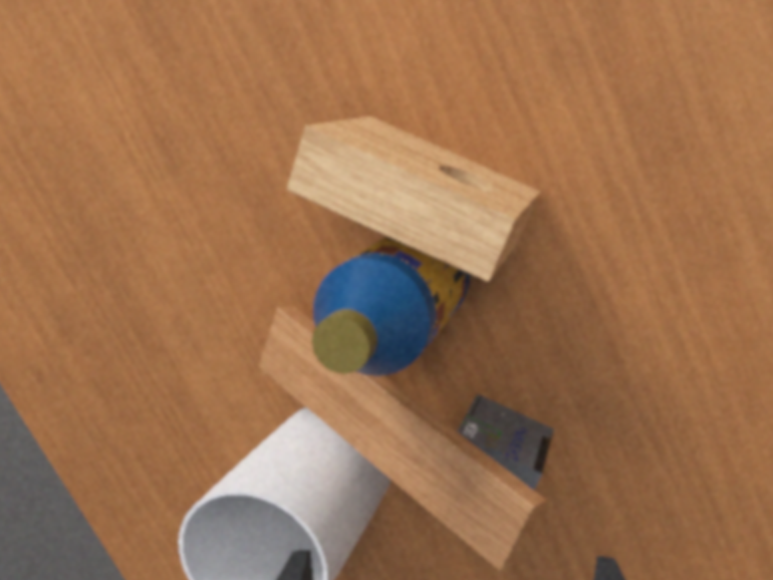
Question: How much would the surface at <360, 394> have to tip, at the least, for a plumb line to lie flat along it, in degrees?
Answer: About 65 deg.

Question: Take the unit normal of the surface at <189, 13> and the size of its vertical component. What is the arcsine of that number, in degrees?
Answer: About 90 deg.

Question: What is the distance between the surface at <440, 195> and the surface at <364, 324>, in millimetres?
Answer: About 77 mm.

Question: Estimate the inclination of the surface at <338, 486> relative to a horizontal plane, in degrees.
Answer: About 89 deg.

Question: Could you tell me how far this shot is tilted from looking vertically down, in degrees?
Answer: About 23 deg.

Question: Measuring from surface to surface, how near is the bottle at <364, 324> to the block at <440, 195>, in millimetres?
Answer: About 13 mm.

